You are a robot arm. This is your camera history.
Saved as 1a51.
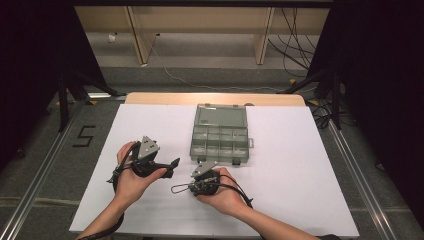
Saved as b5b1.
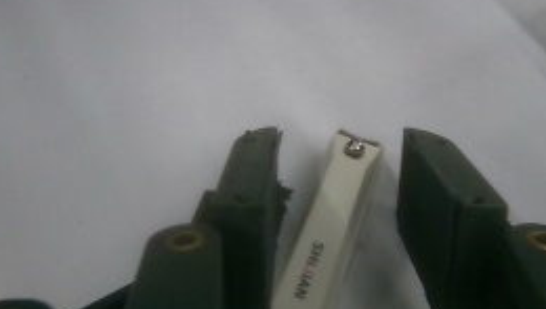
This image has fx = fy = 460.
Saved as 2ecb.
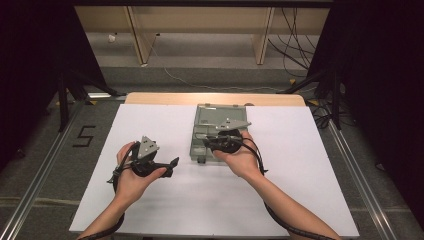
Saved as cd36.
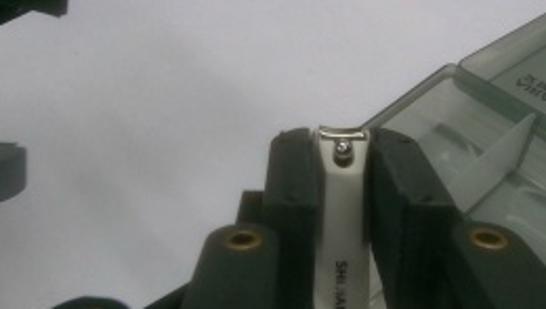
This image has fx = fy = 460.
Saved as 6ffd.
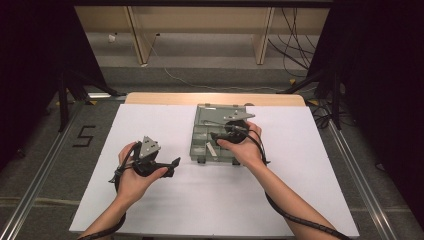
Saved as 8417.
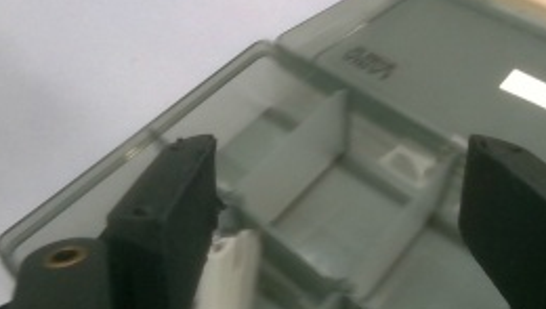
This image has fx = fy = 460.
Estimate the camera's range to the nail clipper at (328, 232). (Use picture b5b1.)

9.4 centimetres or so.

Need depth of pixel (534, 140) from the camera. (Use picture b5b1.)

11.4 centimetres, roughly.

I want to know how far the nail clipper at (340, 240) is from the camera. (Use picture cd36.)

Maybe 8.7 centimetres.

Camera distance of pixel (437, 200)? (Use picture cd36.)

Close to 7.2 centimetres.

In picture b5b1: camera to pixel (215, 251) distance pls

It's roughly 6.3 centimetres from the lens.

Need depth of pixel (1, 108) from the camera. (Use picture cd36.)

Its depth is about 32.0 centimetres.

